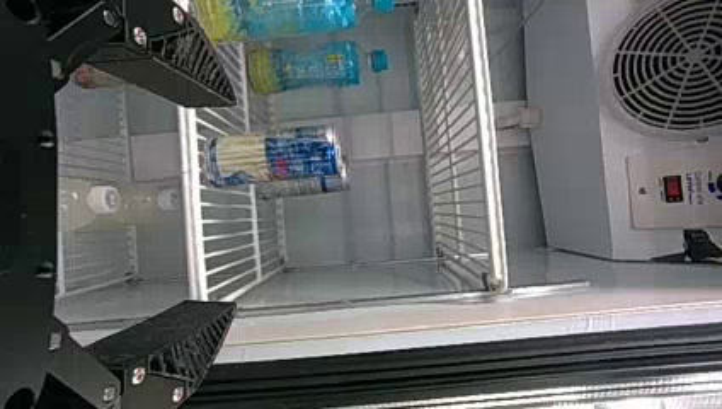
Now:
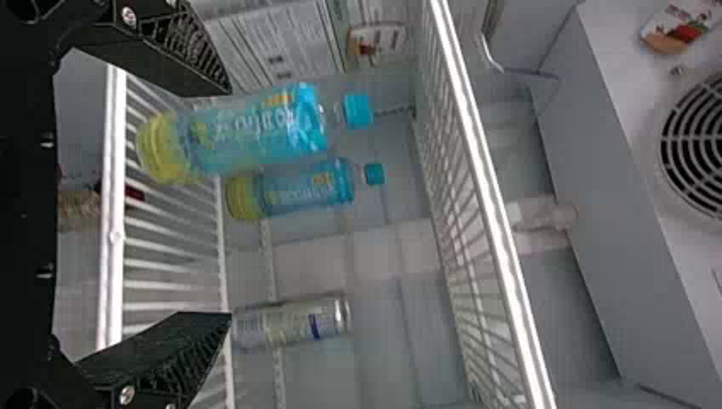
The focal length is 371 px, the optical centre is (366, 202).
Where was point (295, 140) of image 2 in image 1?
[331, 13]
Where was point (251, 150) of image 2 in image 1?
[291, 17]
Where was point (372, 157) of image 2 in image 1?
[375, 46]
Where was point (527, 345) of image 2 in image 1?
[490, 178]
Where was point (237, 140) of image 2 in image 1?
[282, 6]
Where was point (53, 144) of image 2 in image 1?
on the gripper
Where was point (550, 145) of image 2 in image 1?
[531, 55]
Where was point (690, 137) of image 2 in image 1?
[637, 52]
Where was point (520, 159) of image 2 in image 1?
[503, 65]
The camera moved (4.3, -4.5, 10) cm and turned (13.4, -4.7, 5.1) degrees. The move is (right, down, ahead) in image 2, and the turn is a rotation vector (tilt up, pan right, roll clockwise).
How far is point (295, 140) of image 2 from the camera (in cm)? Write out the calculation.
In image 1: (331, 13)
Lens distortion: small
With the camera's turn undone = (331, 13) rotated by (-13.4, 4.7, -5.1) degrees = (352, 115)
Disparity in x = 352 - 295 = 57 px
Pixels from centre = 352 - 366 = -14 px
Depth = (focal length * move right - pixels from centre * move ahead) / disparity = (371 * 4.3 - (-14) * 10) / 57 = (1595.3 - (-140)) / 57 = 1735.3 / 57 = 30.4 cm
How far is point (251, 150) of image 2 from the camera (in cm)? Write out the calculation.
In image 1: (291, 17)
Lens distortion: small
With the camera's turn undone = (291, 17) rotated by (-13.4, 4.7, -5.1) degrees = (316, 123)
Disparity in x = 316 - 251 = 65 px
Pixels from centre = 316 - 366 = -50 px
Depth = (focal length * move right - pixels from centre * move ahead) / disparity = (371 * 4.3 - (-50) * 10) / 65 = (1595.3 - (-500)) / 65 = 2095.3 / 65 = 32.2 cm
